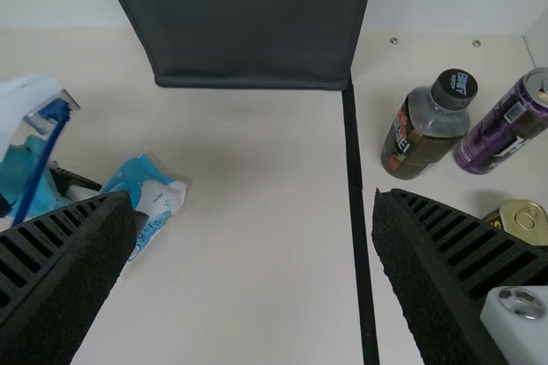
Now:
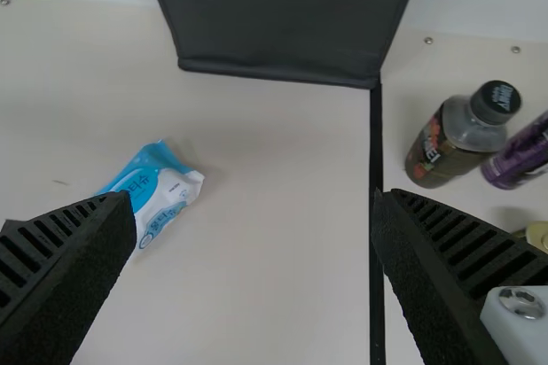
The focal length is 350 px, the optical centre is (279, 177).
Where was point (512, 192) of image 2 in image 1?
[485, 176]
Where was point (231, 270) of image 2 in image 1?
[220, 275]
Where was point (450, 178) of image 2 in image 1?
[423, 167]
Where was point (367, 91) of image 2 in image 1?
[339, 92]
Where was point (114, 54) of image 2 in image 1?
[92, 76]
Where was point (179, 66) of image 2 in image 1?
[157, 83]
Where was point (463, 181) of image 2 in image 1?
[437, 169]
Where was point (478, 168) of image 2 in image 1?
[450, 156]
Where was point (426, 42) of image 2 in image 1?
[392, 42]
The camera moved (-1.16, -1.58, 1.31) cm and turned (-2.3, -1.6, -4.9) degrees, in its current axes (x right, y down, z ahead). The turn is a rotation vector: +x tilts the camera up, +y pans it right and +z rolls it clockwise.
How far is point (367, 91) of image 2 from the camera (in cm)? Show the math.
In image 1: (339, 92)
Lens distortion: small
Corrected for the turn = (339, 92) rotated by (2.3, 1.6, 4.9) degrees = (358, 82)
Parallax in x = 358 − 367 = -9 px, too small to triangulate
Depth by eye ≈ 52.3 cm
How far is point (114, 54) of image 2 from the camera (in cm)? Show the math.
In image 1: (92, 76)
Lens distortion: small
Corrected for the turn = (92, 76) rotated by (2.3, 1.6, 4.9) degrees = (112, 47)
Parallax in y = 47 − 54 = -7 px, too small to triangulate
Depth by eye ≈ 53.8 cm
